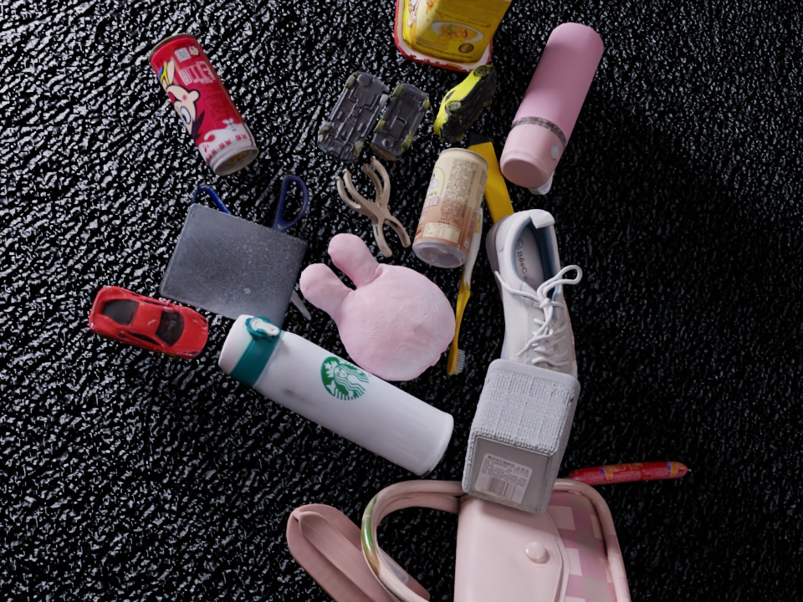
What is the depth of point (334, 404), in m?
0.681
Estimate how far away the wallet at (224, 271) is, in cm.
73.8
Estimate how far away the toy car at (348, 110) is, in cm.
81.4
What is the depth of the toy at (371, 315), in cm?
76.1
